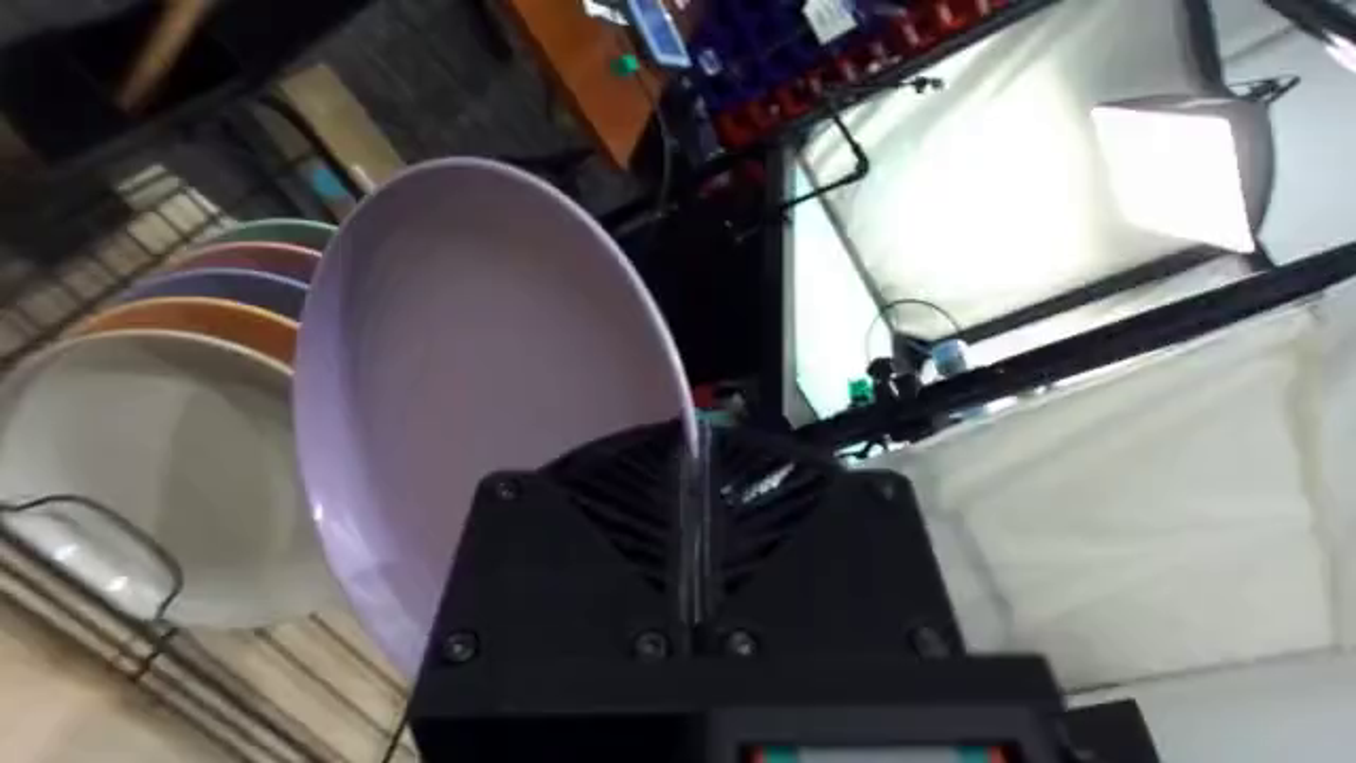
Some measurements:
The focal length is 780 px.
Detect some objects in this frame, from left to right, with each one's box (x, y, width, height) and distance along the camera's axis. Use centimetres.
metal dish rack: [0, 95, 407, 668], 48.0 cm
white plate: [0, 331, 333, 296], 37.1 cm
orange plate: [74, 297, 225, 70], 35.0 cm
green plate: [199, 218, 138, 34], 41.1 cm
softbox light: [1091, 95, 180, 157], 237.1 cm

